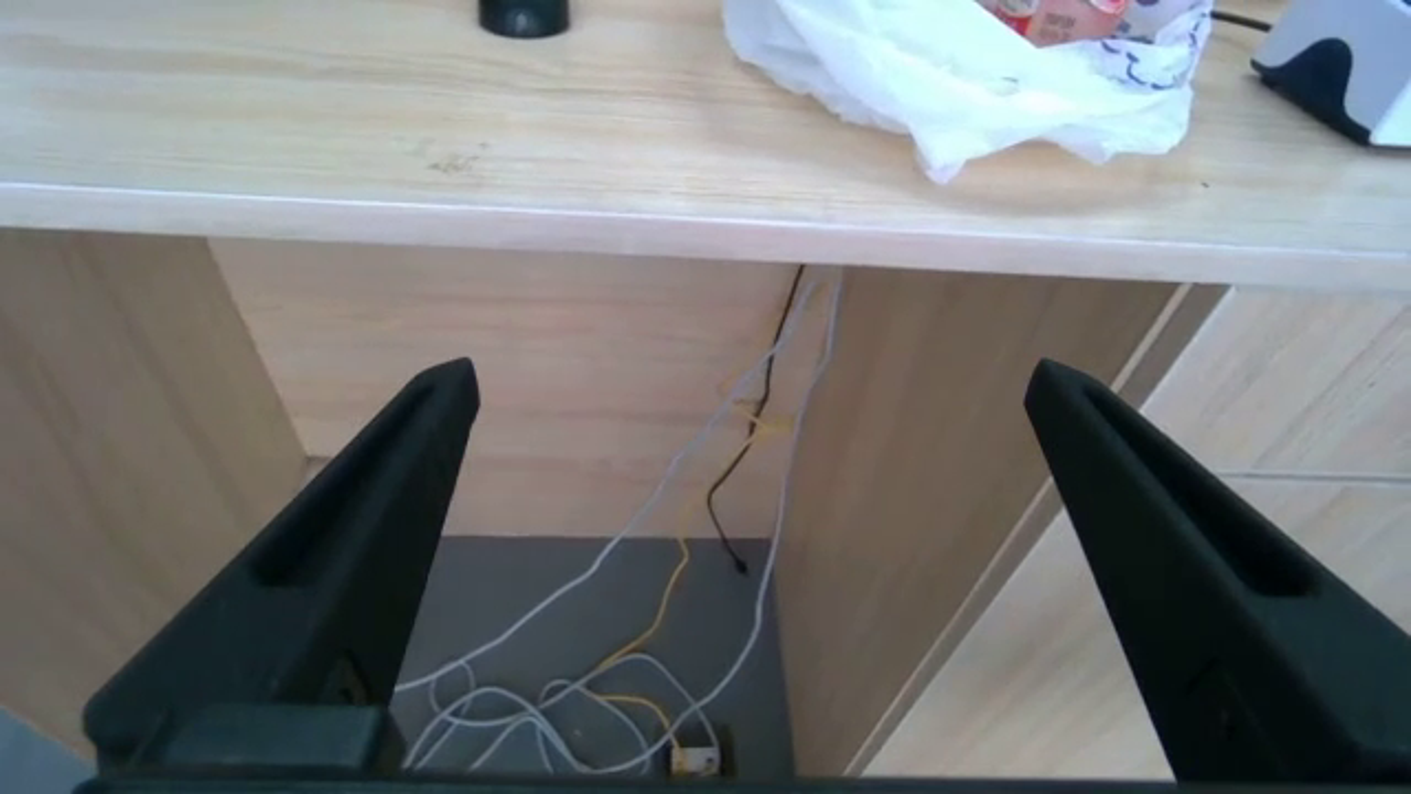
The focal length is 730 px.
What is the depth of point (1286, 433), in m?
0.404
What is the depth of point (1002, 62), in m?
0.316
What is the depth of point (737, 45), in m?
0.392
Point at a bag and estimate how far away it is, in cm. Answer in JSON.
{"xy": [918, 67], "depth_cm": 29.7}
